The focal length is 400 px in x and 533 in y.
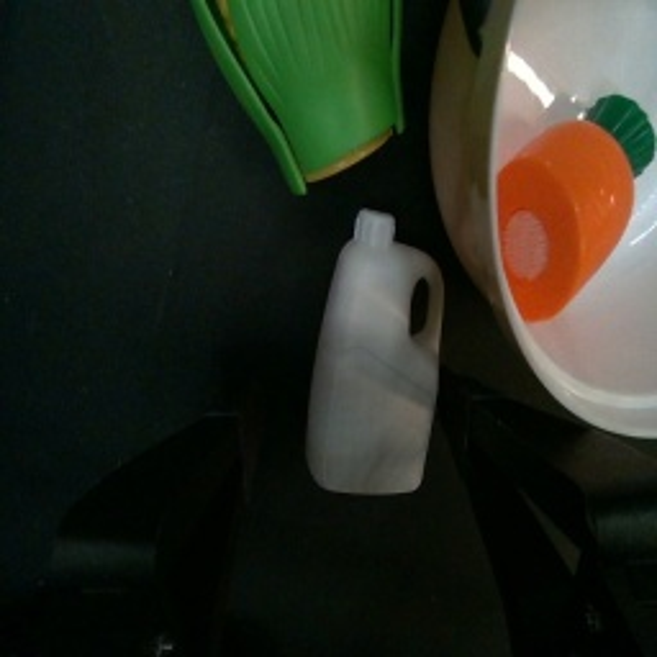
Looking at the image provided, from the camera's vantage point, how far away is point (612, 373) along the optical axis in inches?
4.19

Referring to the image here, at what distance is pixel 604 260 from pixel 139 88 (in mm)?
131

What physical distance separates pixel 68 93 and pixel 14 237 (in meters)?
0.036

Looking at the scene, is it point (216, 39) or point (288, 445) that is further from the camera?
point (288, 445)

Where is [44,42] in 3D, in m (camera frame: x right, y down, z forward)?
(-0.071, -0.054, 0.100)

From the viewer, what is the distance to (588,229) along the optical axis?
0.340 feet

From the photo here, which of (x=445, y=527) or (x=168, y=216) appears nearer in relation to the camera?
(x=168, y=216)

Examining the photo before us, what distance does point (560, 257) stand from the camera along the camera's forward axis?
10.8 cm

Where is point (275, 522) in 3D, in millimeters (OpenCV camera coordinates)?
(-22, 58, 162)

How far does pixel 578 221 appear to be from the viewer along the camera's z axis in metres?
0.103

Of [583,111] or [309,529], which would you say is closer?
[583,111]

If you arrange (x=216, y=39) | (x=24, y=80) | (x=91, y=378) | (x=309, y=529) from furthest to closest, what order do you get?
(x=309, y=529), (x=91, y=378), (x=24, y=80), (x=216, y=39)

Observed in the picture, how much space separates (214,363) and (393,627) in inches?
5.36

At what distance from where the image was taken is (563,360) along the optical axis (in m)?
0.101

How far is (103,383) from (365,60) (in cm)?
11.2

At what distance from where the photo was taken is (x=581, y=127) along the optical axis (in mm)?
109

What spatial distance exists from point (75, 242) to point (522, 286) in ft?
0.427

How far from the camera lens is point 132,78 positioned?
104mm

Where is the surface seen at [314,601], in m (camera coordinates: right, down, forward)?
(-0.007, 0.092, 0.181)

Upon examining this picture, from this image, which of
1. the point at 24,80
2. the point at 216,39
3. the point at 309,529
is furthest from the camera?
the point at 309,529

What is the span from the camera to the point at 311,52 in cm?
7.8

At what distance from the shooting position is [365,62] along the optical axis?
0.081 m

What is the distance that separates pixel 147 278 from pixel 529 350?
0.107 metres
